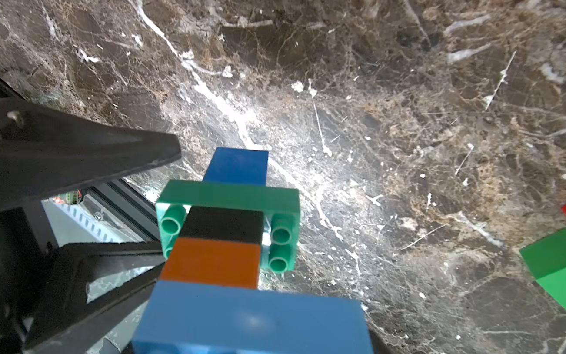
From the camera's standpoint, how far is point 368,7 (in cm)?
20.8

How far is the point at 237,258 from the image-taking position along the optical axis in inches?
3.97

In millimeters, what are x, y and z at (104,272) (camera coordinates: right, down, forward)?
(-101, 50, 155)

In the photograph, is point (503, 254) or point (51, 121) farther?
point (503, 254)

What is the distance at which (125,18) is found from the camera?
25.7cm

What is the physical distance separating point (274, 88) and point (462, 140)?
0.482 feet

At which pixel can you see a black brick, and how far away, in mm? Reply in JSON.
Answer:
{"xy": [221, 224], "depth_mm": 114}

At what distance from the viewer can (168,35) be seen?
0.828 feet

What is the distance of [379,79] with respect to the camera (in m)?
0.225

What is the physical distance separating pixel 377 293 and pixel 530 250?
0.128m

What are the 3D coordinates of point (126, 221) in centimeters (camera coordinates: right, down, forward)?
(-21.3, 5.5, 37.3)

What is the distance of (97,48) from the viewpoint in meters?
0.278

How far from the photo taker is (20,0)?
278 mm

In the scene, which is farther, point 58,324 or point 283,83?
point 283,83

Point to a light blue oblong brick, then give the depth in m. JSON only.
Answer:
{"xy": [251, 328], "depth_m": 0.079}

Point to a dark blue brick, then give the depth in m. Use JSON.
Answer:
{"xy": [236, 164], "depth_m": 0.153}

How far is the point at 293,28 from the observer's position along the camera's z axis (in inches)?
8.87

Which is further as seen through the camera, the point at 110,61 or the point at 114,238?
the point at 114,238

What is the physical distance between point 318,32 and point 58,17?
262 mm

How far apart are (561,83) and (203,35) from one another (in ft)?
0.824
